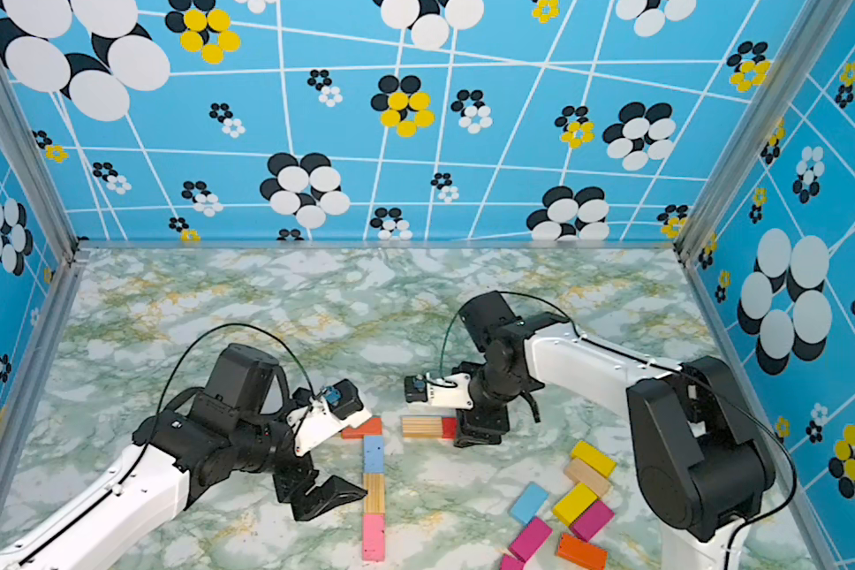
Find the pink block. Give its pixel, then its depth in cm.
(373, 527), 88.5 cm
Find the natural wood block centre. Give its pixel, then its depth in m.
(414, 427), 0.976 m
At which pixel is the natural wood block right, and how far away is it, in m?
(578, 472), 0.933 m
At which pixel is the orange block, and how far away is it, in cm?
(568, 546), 87.9 cm
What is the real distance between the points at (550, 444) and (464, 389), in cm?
18.2
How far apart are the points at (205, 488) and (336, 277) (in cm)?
62.2
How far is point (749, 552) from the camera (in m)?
0.867
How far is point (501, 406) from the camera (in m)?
0.873
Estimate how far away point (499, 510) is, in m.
0.908
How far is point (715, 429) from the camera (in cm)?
58.7
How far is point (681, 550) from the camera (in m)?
0.578
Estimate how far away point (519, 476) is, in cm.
93.9
